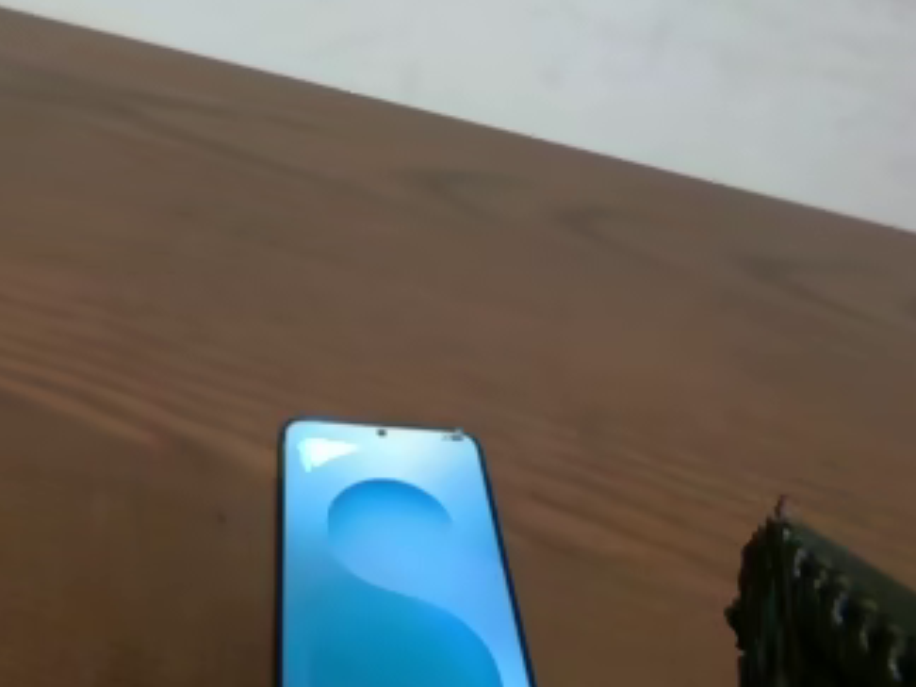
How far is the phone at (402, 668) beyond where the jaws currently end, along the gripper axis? 11.4 cm.
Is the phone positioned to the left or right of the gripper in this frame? I'd say right.
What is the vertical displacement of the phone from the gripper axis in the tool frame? Jog 15.7 cm down.
